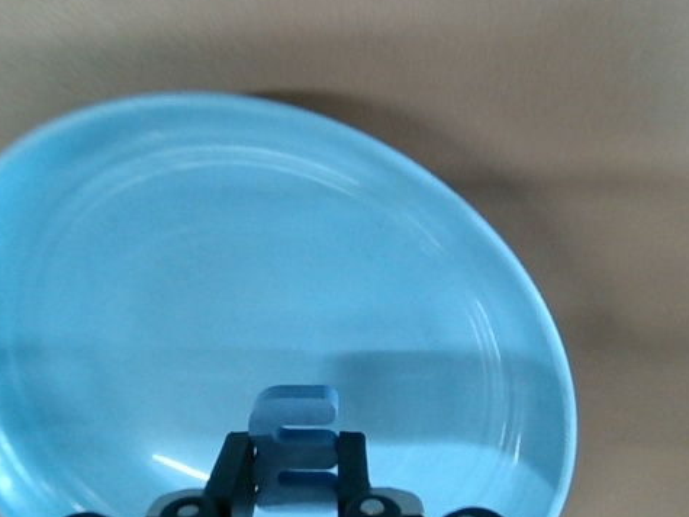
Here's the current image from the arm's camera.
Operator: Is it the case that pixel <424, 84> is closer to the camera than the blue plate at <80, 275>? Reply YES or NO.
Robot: YES.
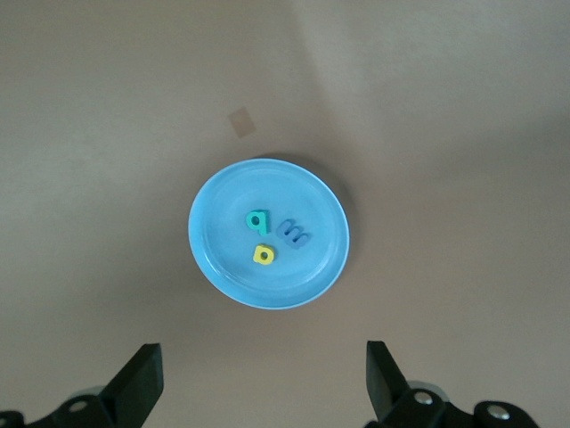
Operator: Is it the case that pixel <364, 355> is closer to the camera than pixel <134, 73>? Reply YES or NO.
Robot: NO.
